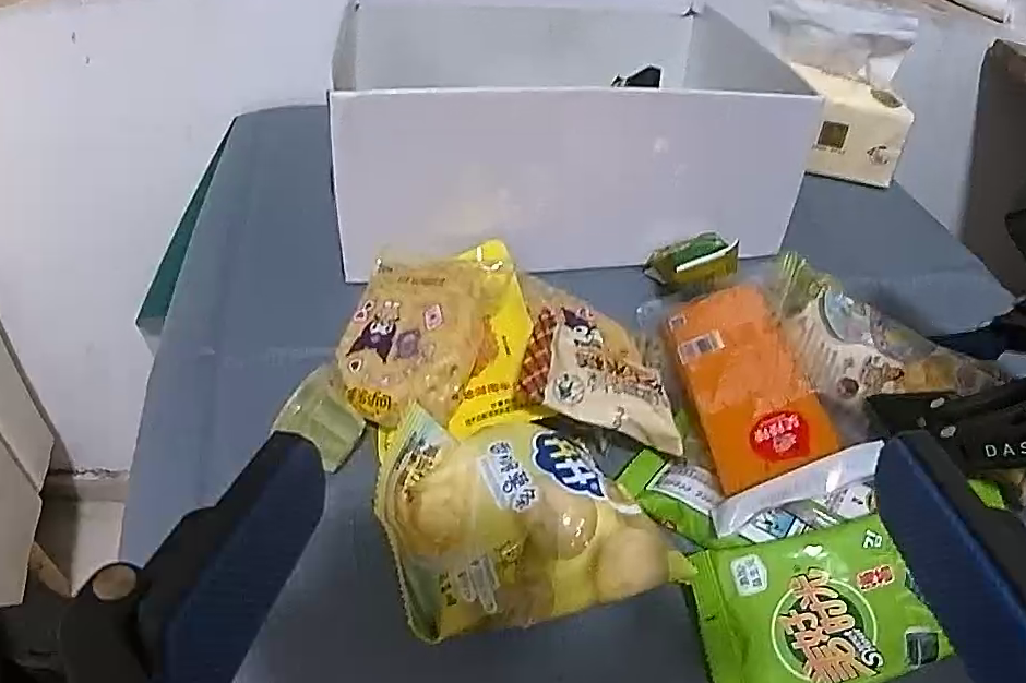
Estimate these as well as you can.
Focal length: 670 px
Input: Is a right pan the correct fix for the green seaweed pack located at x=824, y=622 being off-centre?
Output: yes
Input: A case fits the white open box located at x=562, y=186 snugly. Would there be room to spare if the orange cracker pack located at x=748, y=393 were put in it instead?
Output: yes
